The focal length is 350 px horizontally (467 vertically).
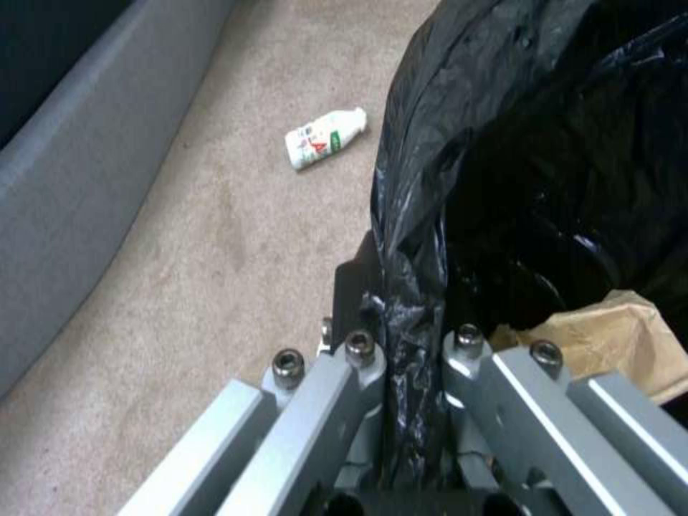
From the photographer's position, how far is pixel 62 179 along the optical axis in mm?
491

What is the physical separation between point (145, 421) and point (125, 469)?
0.155 ft

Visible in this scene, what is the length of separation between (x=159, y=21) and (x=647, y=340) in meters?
0.766

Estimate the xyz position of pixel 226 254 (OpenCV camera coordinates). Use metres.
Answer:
(-0.191, -0.010, 0.574)

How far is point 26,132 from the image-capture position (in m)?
0.462

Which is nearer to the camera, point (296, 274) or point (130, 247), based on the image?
point (296, 274)

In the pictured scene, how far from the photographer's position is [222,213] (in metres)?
0.616

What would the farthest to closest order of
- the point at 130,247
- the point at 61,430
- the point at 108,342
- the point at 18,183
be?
the point at 130,247 → the point at 108,342 → the point at 61,430 → the point at 18,183

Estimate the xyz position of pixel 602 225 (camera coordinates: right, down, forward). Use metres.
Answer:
(0.170, -0.018, 0.227)

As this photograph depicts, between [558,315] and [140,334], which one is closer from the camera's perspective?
[558,315]

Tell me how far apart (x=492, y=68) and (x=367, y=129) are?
22.34 inches

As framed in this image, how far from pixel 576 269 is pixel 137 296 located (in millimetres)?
592

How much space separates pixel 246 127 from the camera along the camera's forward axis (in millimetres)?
713

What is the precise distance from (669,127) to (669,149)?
12 millimetres

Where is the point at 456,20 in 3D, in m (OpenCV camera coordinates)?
(0.039, -0.061, 0.117)

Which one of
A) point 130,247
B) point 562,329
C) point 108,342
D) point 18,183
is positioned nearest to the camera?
point 562,329

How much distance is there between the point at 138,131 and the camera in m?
0.618

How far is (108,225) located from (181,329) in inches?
7.94

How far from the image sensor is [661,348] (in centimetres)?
20.1

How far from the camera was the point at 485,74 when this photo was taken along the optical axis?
106 mm

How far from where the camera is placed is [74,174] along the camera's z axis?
50.7 cm

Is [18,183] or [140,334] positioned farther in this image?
[140,334]

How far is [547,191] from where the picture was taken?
21.6 cm
